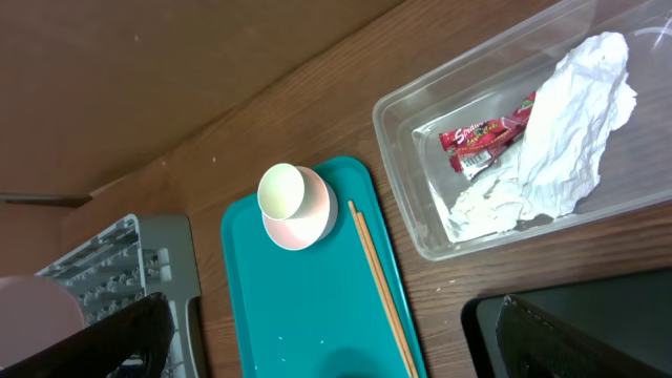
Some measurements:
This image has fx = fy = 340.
### Hit the red shiny snack wrapper from its right side, as seen in the image: would it move toward the picture's middle?
Yes.

### After a pan to centre the red shiny snack wrapper that stops halfway, on which side of centre does the red shiny snack wrapper remain, left or right?
Right.

